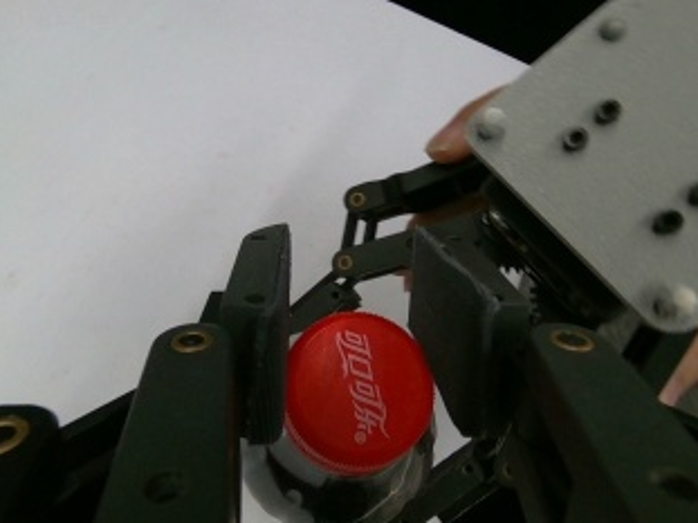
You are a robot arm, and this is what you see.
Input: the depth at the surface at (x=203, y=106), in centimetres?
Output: 34.9 centimetres
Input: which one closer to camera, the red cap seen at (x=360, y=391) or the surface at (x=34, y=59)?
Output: the red cap seen at (x=360, y=391)
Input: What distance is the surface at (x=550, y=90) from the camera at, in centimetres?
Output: 10.6 centimetres
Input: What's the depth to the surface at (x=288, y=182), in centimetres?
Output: 33.9 centimetres
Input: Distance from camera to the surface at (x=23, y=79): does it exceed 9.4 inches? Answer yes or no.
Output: yes
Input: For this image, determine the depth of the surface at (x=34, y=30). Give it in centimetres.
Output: 34.2 centimetres
